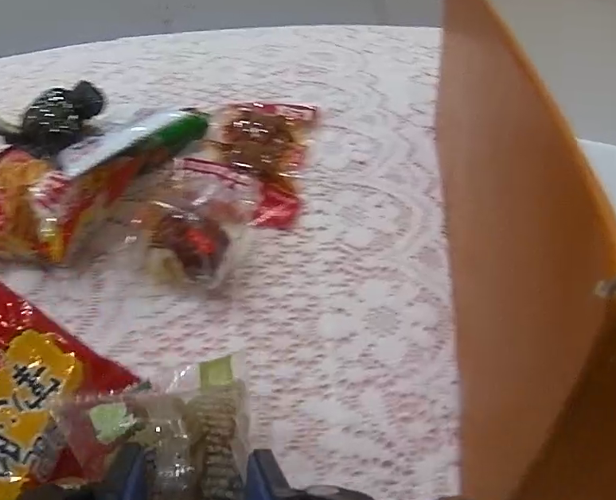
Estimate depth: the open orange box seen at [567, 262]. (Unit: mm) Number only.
116

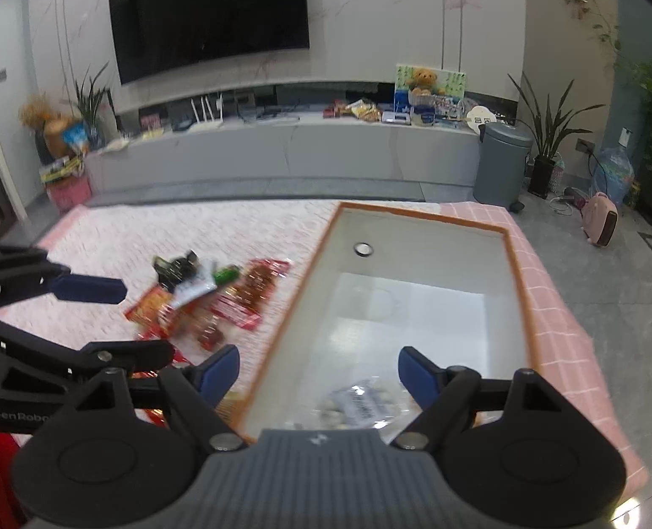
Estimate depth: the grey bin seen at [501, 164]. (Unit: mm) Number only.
1209

